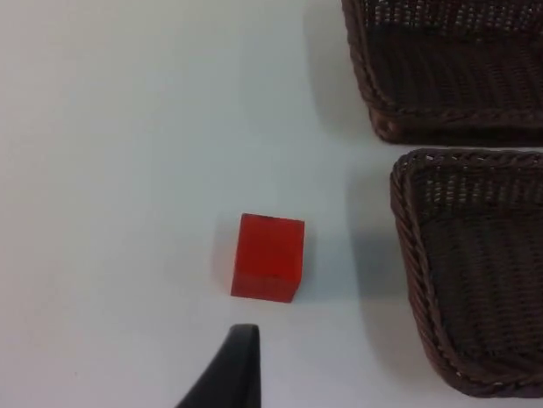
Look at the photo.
In terms of distance to the camera, which is greater: the surface at (270, 349) or the surface at (239, 132)? Use a full sentence.
Seen from the camera, of the surface at (270, 349) and the surface at (239, 132) the further one is the surface at (239, 132).
In this photo, does the red cube located at (268, 258) lie less than 37 inches from the point the shot was taken from?
Yes.
Find the distance between the surface at (67, 362) and the camera. Use a full sentence.
In camera coordinates, the surface at (67, 362) has a depth of 15.0 inches.
Compute the norm of the vector from the red cube located at (268, 258) to the surface at (332, 396). Use a full sentence.
The Euclidean distance from the red cube located at (268, 258) to the surface at (332, 396) measures 4.4 inches.
Between the surface at (88, 162) and the surface at (332, 396), what's closest to the camera? Use a full sentence.
In this photo, of the surface at (88, 162) and the surface at (332, 396), the one closer to the camera is the surface at (332, 396).
